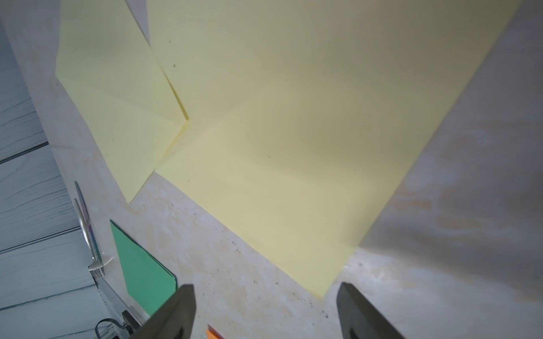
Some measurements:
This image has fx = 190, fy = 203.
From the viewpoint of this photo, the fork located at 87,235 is 47 centimetres away.
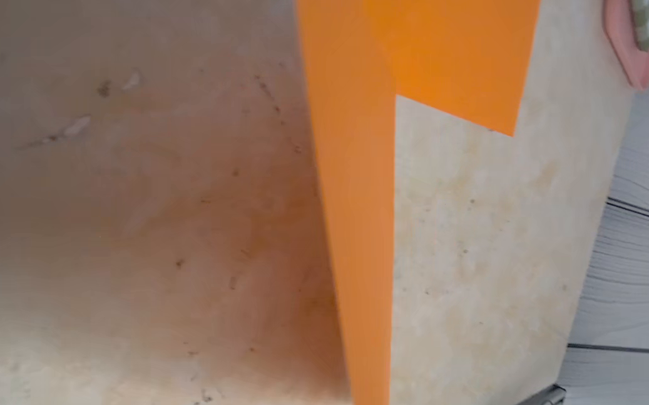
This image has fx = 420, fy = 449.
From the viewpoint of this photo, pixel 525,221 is 39 centimetres away.
